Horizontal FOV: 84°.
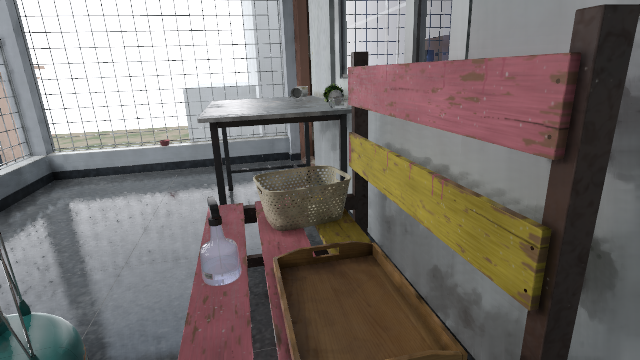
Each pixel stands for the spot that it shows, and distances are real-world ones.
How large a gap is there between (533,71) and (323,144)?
2.263 meters

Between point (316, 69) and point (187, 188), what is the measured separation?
4.989 feet

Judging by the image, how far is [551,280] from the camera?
608mm

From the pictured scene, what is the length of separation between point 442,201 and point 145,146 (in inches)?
141.00

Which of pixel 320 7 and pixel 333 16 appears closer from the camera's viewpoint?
pixel 333 16

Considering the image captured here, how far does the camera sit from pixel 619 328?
25.12 inches

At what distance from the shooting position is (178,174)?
3587 mm

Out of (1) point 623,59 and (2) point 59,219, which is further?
(2) point 59,219

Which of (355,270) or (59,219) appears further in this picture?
(59,219)

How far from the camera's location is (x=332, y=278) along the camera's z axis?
961 mm

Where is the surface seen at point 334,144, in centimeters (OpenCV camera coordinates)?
(10.1, -24.8, 248.0)

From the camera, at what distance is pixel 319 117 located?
1.894 metres

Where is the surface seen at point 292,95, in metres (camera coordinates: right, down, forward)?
(-0.211, -0.648, 2.717)

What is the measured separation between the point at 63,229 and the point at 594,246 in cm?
280.9

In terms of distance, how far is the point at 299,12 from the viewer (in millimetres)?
3533

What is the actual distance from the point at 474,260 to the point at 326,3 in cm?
205.5

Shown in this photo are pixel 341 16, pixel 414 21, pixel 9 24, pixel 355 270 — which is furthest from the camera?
pixel 9 24

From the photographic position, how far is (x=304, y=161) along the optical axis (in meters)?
3.852

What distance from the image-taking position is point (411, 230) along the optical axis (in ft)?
4.679

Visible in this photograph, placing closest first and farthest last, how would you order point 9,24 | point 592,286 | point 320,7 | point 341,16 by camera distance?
point 592,286
point 341,16
point 320,7
point 9,24

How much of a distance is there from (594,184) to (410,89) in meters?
0.532

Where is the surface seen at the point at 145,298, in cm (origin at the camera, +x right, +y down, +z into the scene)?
(-78.4, 53.2, 159.2)

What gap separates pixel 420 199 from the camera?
3.268ft
